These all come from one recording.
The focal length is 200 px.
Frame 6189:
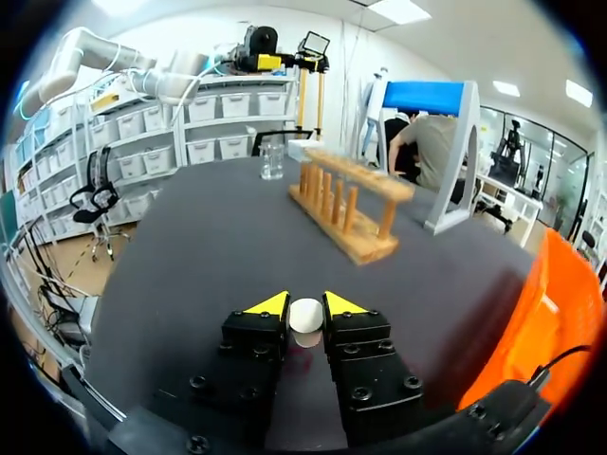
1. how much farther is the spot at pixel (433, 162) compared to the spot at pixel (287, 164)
Roughly 0.450m.
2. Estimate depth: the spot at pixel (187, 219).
That's 0.300m.
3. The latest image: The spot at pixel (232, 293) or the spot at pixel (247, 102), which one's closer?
The spot at pixel (232, 293), it seems.
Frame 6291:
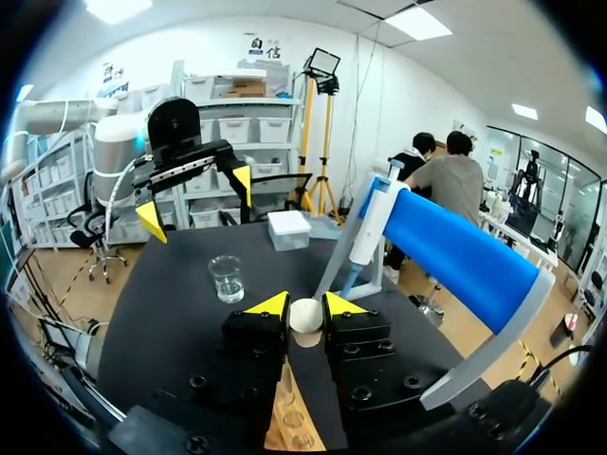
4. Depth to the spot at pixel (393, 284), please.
That's 0.452m.
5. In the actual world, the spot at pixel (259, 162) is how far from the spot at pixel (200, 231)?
I'd say 1.583m.
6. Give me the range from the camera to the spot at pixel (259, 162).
2.057m from the camera.
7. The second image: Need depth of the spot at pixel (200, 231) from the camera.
It's about 0.631m away.
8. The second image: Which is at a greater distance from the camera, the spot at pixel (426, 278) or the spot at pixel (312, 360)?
The spot at pixel (426, 278), by depth.
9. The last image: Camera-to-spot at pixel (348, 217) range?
Maybe 0.323m.
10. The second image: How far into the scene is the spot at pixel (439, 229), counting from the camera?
Depth: 0.182m.
